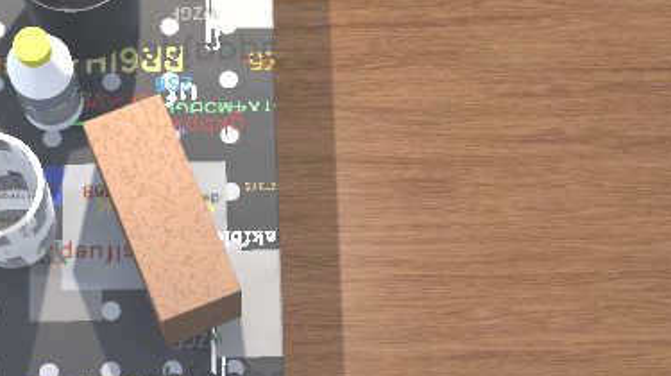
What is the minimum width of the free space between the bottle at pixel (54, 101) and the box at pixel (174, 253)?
0.043 metres
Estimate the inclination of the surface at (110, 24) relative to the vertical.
3 degrees
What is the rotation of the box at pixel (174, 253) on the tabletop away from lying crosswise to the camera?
67 degrees
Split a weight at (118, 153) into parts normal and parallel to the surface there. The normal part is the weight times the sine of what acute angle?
90 degrees
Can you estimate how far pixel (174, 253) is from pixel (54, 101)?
0.184 metres
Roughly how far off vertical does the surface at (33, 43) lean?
90 degrees
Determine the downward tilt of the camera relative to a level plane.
71 degrees
